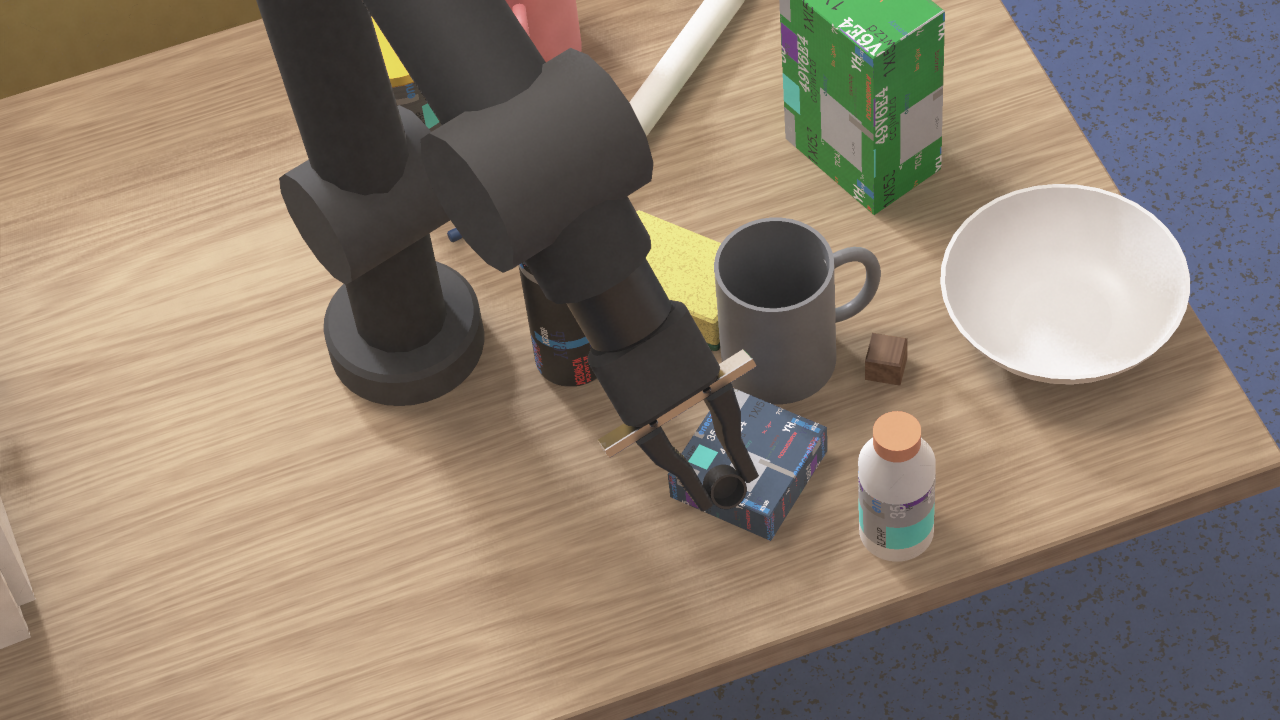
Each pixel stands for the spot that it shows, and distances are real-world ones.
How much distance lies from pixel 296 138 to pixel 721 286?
1.344 ft

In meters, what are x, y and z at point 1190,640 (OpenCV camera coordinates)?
(0.537, 0.274, 2.684)

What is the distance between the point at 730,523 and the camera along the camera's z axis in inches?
71.51

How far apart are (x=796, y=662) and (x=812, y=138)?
0.860 meters

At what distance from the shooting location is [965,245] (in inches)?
74.57

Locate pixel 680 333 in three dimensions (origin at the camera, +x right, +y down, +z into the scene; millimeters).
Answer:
(22, -14, 1470)

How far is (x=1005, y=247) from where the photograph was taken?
191.3 centimetres

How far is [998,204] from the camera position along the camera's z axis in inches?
74.90

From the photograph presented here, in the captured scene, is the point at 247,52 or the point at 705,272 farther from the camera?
the point at 247,52

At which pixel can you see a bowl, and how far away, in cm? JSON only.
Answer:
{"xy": [1065, 283], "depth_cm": 190.9}

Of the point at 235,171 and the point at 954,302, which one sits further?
the point at 235,171

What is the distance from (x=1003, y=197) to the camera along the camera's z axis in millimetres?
1903

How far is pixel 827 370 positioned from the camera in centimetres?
186.9

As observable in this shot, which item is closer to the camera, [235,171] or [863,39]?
[863,39]

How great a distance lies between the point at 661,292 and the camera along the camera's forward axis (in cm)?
146.1

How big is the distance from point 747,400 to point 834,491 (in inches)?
3.31

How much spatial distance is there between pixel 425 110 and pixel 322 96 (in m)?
0.274

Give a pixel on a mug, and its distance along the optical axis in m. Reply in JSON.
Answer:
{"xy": [781, 280], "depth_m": 1.884}

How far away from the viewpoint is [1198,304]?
2923 millimetres
